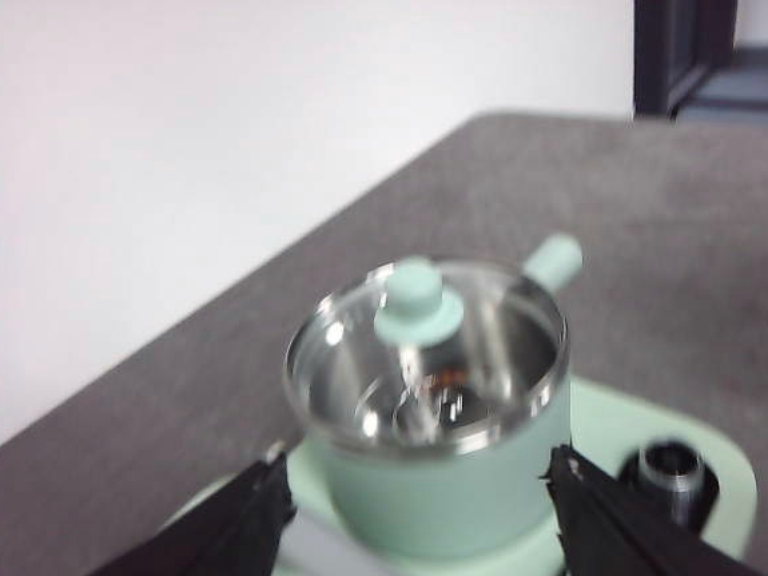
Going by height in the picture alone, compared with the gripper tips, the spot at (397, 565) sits lower.
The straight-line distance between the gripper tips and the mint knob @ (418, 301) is 190 mm.
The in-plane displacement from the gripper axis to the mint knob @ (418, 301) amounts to 2 mm to the left and 28 mm down.
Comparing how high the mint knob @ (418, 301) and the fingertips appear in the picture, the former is higher.
